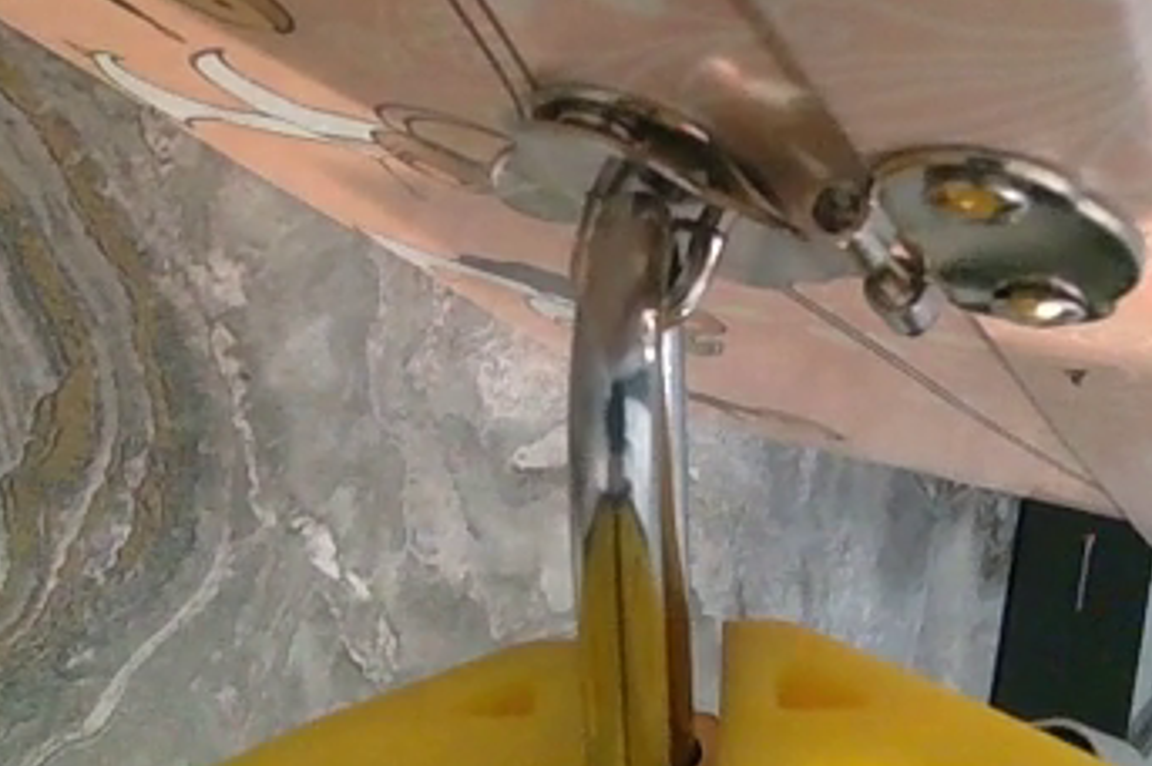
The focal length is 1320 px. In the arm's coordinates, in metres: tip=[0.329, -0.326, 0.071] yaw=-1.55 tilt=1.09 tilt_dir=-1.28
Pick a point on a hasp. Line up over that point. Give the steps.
Hasp: at (794, 189)
Spot straight below the gripper: (136, 543)
Offset right in the image ~ -0.005 m (measured parallel to the ground, though from here the point appears right of the landing spot)
Offset up in the image ~ 0.039 m
Image right, in the arm's axes = (cos(yaw), sin(yaw)) = (cos(-1.55), sin(-1.55)) = (0.021, -1.000)
Image up, in the arm's axes = (-sin(yaw), cos(yaw)) = (1.000, 0.021)
Move = offset right * image right + offset up * image up = -0.005 * (0.021, -1.000) + 0.039 * (1.000, 0.021) = (0.039, 0.006) m
Target = tip + move = (0.329, -0.326) + (0.039, 0.006) = (0.368, -0.320) m
Distance to move = sqrt(0.039**2 + 0.006**2) = 0.039 m
Lined up already (within 0.02 m)? 0.039 >= 0.02, so no
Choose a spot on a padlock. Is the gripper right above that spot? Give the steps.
Padlock: at (633, 727)
Spot straight below the gripper: (136, 543)
Offset right in the image ~ -0.022 m (measured parallel to the ground, though from here the point appears right of the landing spot)
Offset up in the image ~ 0.015 m (measured parallel to the ground, though from here the point appears below the landing spot)
Image right, in the arm's axes = (cos(yaw), sin(yaw)) = (cos(-1.55), sin(-1.55)) = (0.021, -1.000)
Image up, in the arm's axes = (-sin(yaw), cos(yaw)) = (1.000, 0.021)
Move = offset right * image right + offset up * image up = -0.022 * (0.021, -1.000) + 0.015 * (1.000, 0.021) = (0.015, 0.022) m
Target = tip + move = (0.329, -0.326) + (0.015, 0.022) = (0.344, -0.304) m
Distance to move = sqrt(0.015**2 + 0.022**2) = 0.027 m
Lined up (within 0.02 m)? 0.027 >= 0.02, so no
